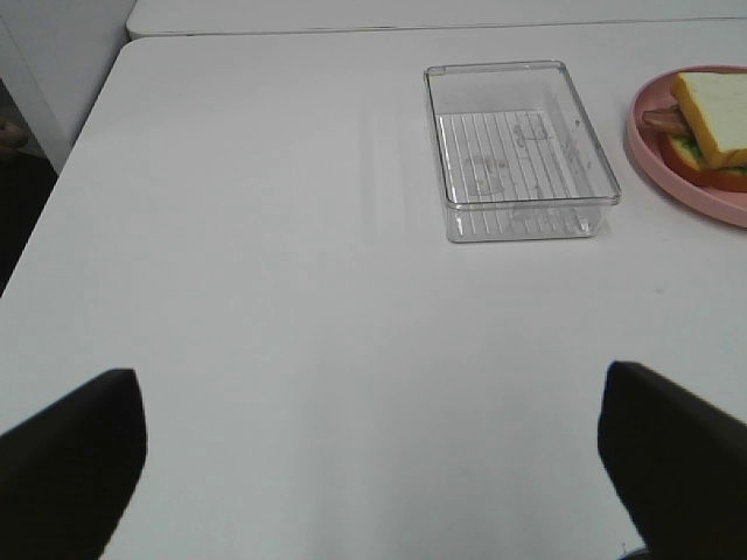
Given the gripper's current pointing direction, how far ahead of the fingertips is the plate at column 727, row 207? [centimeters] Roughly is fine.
Looks like 34 centimeters.
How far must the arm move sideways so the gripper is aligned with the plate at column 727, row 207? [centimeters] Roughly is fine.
From here, 28 centimeters to the right.
